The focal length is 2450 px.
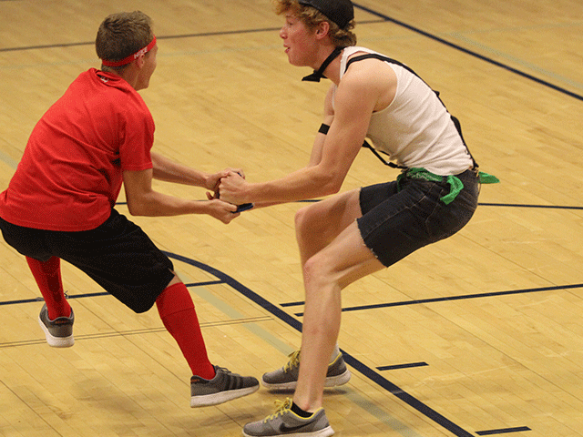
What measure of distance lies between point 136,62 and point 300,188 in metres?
0.69

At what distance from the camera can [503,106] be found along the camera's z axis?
16.7 m

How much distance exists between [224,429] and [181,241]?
3.66m

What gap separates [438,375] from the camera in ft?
30.6

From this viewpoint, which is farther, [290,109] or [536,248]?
[290,109]

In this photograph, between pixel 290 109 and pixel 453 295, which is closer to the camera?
pixel 453 295

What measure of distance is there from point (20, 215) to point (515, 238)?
465cm

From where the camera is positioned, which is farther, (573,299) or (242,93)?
(242,93)

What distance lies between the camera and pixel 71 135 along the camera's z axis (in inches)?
310

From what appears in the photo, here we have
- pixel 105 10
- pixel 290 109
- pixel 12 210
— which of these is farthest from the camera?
pixel 105 10

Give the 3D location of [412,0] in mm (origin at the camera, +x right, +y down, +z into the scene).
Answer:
(1122, -2029, 22825)

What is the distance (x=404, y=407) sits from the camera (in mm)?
8808

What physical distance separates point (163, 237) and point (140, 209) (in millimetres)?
4120

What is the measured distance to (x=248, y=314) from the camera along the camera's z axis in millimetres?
10381

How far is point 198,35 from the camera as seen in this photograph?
20.1 metres

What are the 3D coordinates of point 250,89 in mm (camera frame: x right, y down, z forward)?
(-286, -910, 17311)

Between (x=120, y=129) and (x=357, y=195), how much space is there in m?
1.25

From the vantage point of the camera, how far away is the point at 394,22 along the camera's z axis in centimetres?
2117

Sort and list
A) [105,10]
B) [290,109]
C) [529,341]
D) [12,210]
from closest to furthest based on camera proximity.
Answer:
[12,210], [529,341], [290,109], [105,10]

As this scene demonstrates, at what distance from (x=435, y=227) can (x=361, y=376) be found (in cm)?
122

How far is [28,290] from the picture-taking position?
421 inches

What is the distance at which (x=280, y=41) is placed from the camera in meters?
20.1

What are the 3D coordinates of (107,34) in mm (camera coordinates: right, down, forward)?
(-595, -598, 7944)
